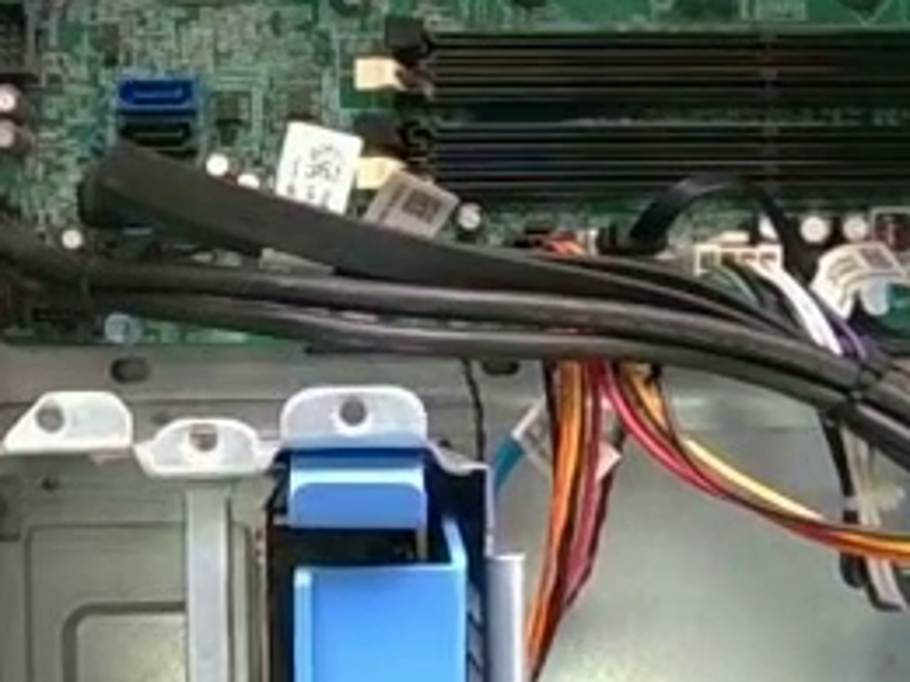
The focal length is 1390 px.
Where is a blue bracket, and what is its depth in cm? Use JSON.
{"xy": [379, 631], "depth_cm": 16.8}
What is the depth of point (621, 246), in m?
0.291
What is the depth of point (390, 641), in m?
0.168
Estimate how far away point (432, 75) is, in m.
0.299
